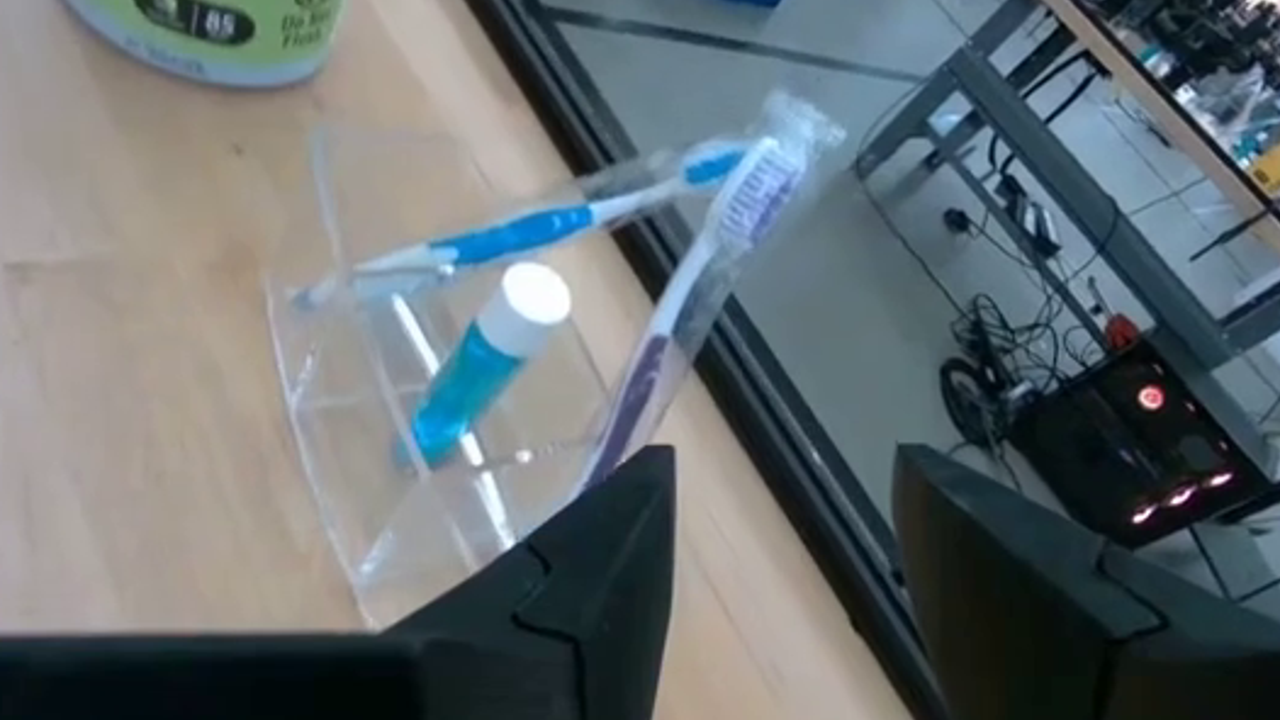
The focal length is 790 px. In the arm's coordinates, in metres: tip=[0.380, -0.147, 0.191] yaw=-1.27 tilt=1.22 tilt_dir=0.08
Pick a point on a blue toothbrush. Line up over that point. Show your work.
Blue toothbrush: at (560, 220)
Spot straight below the gripper: below the picture
Error right in the picture ≈ -0.017 m
Error up in the picture ≈ 0.151 m
Picture right, in the arm's axes = (cos(yaw), sin(yaw)) = (cos(-1.27), sin(-1.27)) = (0.296, -0.955)
Picture up, in the arm's axes = (-sin(yaw), cos(yaw)) = (0.955, 0.296)
Move = error right * picture right + error up * picture up = -0.017 * (0.296, -0.955) + 0.151 * (0.955, 0.296) = (0.139, 0.061) m
Goal = tip + move = (0.380, -0.147) + (0.139, 0.061) = (0.519, -0.086) m
Length of the move = sqrt(0.139^2 + 0.061^2) = 0.152 m
Lined up before moving (within 0.02 m)? 0.152 >= 0.02, so no
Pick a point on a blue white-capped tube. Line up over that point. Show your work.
Blue white-capped tube: at (473, 373)
Spot straight below the gripper: below the picture
Error right in the picture ≈ -0.025 m
Error up in the picture ≈ 0.107 m
Picture right, in the arm's axes = (cos(yaw), sin(yaw)) = (cos(-1.27), sin(-1.27)) = (0.296, -0.955)
Picture up, in the arm's axes = (-sin(yaw), cos(yaw)) = (0.955, 0.296)
Move = error right * picture right + error up * picture up = -0.025 * (0.296, -0.955) + 0.107 * (0.955, 0.296) = (0.095, 0.056) m
Goal = tip + move = (0.380, -0.147) + (0.095, 0.056) = (0.475, -0.091) m
Length of the move = sqrt(0.095^2 + 0.056^2) = 0.110 m
Lined up before moving (within 0.02 m)? 0.110 >= 0.02, so no
